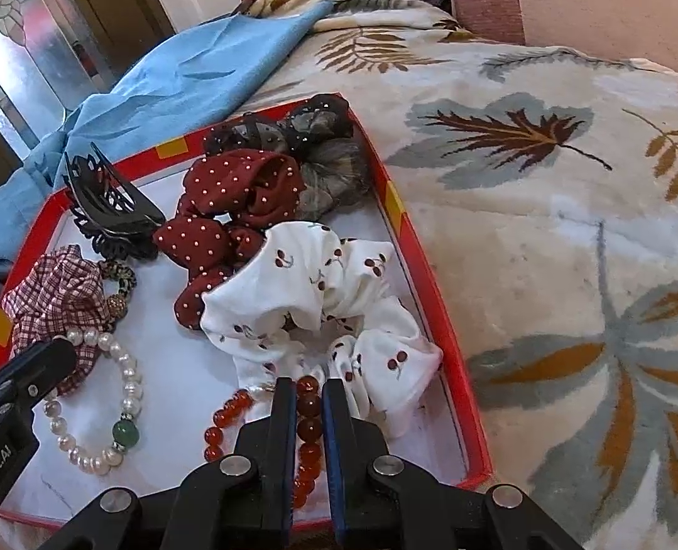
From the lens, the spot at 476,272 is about 17 cm away.
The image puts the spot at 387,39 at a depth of 39 cm.
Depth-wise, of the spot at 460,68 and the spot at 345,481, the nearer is the spot at 345,481.
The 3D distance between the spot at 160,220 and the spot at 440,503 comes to 21 cm.
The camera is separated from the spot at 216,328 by 13 cm.
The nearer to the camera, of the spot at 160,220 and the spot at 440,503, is the spot at 440,503.
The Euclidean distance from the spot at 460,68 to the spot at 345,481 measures 36 cm.
